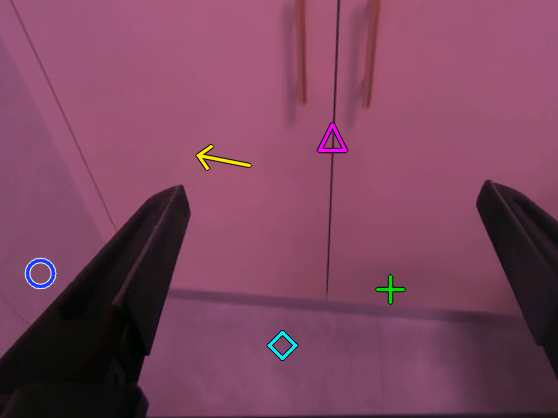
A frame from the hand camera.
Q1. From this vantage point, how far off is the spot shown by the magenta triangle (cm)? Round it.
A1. 56 cm.

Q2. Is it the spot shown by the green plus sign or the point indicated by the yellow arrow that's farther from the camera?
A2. My answer is the spot shown by the green plus sign.

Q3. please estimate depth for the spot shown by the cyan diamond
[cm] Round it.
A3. The depth is 85 cm.

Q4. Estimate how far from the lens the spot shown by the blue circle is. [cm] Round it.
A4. I'd estimate 64 cm.

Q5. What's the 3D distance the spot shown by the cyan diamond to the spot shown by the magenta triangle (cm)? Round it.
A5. Close to 50 cm.

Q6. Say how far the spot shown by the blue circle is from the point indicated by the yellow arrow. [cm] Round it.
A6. ~31 cm

